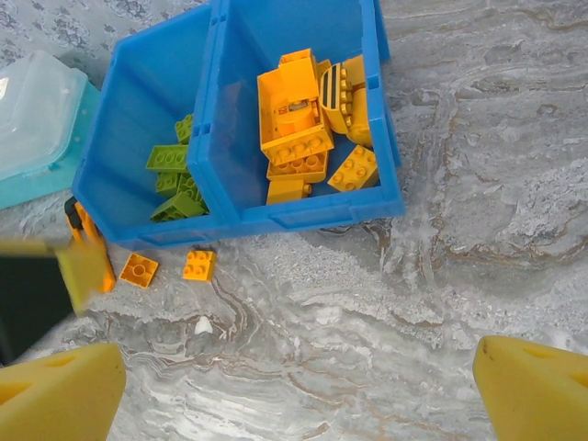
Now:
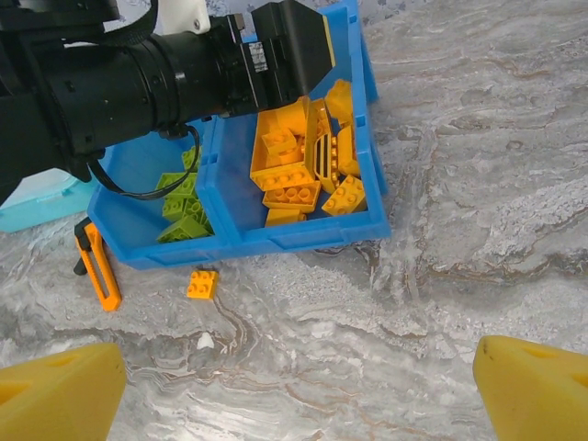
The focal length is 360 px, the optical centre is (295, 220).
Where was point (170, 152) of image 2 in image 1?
[161, 121]
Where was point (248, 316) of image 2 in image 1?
[248, 299]
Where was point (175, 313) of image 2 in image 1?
[172, 295]
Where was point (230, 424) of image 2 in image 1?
[230, 413]
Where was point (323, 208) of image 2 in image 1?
[330, 182]
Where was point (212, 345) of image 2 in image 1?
[211, 330]
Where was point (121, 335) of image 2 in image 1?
[117, 318]
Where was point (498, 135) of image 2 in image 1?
[528, 98]
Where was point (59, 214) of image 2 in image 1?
[49, 189]
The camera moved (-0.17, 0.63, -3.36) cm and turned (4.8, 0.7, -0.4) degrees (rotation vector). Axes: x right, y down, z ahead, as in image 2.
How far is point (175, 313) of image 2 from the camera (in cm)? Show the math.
Match in image 1: (172, 295)
Lens distortion: small
Corrected for the turn = (172, 295) rotated by (-4.8, -0.7, 0.4) degrees = (164, 327)
Disparity in y = 327 − 313 = 14 px
Pixels from centre = 327 − 220 = 107 px
Depth = (focal length × move down − pixels from centre × move ahead) / disparity = (360 × 0.63 − 107 × (-3.36)) / 14 = (226.8 − (-359.52)) / 14 = 586.32 / 14 = 41.9 cm
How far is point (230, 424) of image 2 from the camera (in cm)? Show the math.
Match in image 1: (230, 413)
Lens distortion: small
Corrected for the turn = (230, 413) rotated by (-4.8, -0.7, 0.4) degrees = (220, 454)
Disparity in y = 454 − 424 = 30 px
Pixels from centre = 454 − 220 = 234 px
Depth = (focal length × move down − pixels from centre × move ahead) / disparity = (360 × 0.63 − 234 × (-3.36)) / 30 = (226.8 − (-786.24)) / 30 = 1013.04 / 30 = 33.8 cm
